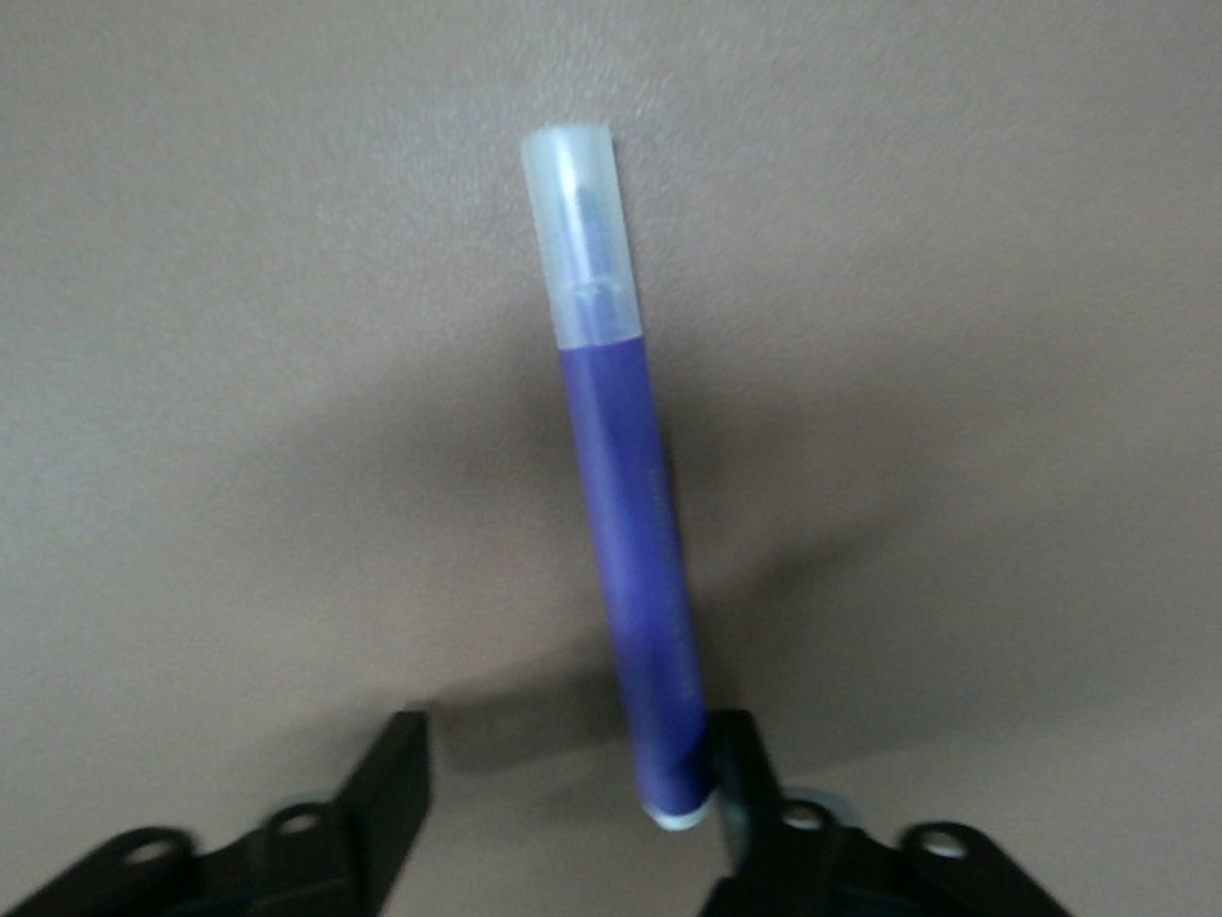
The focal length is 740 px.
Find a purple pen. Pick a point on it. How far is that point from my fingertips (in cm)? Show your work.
Where the fingertips would meet: at (570, 746), depth ~ 16.4 cm
Purple pen: at (569, 161), depth ~ 11.7 cm
Forward = object depth - fingertip depth = 11.7 - 16.4 = -4.7 cm
Right of the fingertips ~ 0.3 cm
Down from the fingertips ~ -11.1 cm
Distance = sqrt(forward**2 + right**2 + down**2) = sqrt((-4.7)**2 + 0.3**2 + (-11.1)**2) = 12.1 cm
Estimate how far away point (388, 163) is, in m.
0.12
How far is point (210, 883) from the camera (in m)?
0.10
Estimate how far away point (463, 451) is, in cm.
13.8
